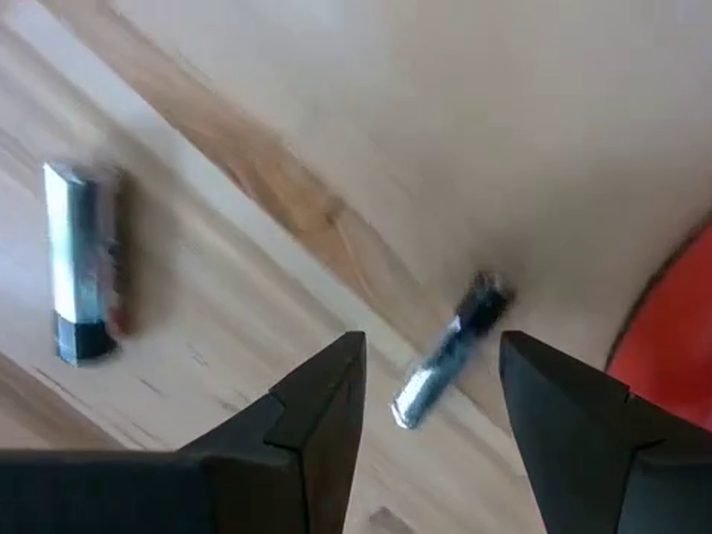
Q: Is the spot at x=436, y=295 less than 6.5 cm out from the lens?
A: Nope.
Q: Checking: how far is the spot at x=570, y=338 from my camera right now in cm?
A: 12.7 cm.
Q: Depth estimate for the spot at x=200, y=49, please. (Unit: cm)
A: 11.7 cm.
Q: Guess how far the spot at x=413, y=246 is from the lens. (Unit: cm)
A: 12.5 cm.
